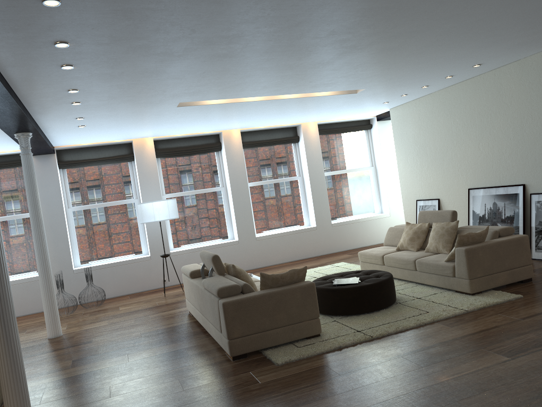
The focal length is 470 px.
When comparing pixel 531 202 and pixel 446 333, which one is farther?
pixel 531 202

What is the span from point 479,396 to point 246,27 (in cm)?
335

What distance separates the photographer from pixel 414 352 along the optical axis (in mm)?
4130

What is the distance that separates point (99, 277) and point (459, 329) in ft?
22.4

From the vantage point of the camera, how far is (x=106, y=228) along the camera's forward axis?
946 cm

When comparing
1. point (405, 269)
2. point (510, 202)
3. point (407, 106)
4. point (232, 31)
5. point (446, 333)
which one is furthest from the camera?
point (407, 106)

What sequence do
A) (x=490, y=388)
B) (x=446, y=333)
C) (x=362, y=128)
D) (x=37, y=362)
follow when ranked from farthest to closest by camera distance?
(x=362, y=128), (x=37, y=362), (x=446, y=333), (x=490, y=388)

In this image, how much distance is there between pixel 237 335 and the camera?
4.59 metres

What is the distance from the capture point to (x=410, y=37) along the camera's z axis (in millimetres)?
5042

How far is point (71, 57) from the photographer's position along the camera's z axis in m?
4.13

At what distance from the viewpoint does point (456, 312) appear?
4980 mm

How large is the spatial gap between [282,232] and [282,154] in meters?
1.83

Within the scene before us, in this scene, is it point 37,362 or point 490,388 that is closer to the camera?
point 490,388

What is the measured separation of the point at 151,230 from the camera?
9.42m

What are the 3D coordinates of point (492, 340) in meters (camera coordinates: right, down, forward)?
(1.95, 1.21, 4.14)

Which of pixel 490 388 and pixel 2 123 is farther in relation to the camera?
pixel 2 123

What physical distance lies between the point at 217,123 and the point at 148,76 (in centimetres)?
368

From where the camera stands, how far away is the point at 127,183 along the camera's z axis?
9.65m

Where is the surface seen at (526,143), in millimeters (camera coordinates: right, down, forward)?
(3865, -902, 7108)

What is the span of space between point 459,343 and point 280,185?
22.7ft

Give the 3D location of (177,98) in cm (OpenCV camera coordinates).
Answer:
(-125, -140, 629)

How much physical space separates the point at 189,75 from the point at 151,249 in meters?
4.99

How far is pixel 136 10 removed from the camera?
3.37 metres
